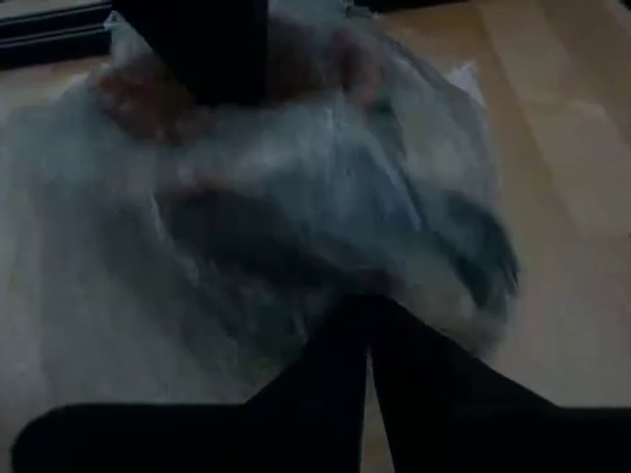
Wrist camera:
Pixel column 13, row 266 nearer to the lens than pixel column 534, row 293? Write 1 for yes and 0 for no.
0
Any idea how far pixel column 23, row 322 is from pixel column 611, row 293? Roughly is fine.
11in
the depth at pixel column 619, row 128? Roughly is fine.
9in
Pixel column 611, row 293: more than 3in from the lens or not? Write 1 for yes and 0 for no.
1
